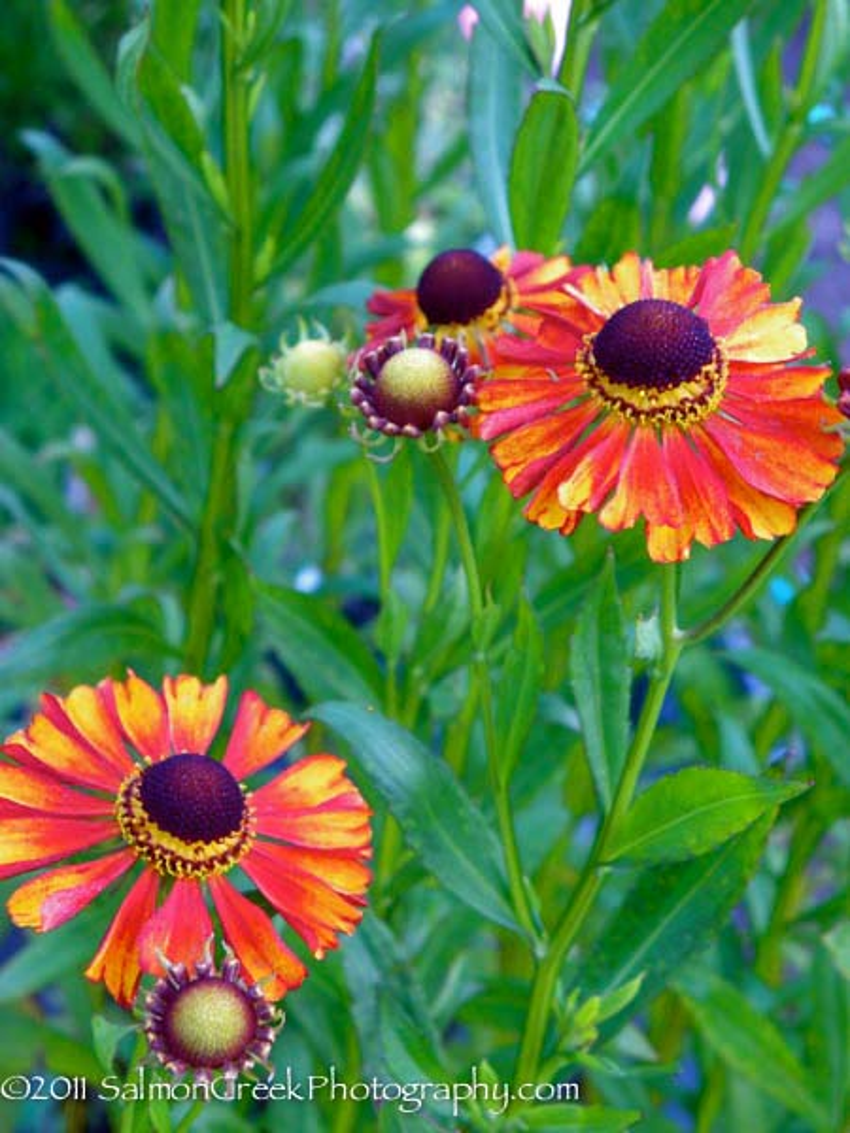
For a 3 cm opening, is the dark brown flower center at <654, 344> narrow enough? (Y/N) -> Y
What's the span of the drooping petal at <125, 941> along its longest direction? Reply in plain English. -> The true length of the drooping petal at <125, 941>, not its pixel size, is 2.0 cm.
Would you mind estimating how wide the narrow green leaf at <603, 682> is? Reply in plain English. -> To fit around the narrow green leaf at <603, 682>, the fingers should spread 1.0 cm.
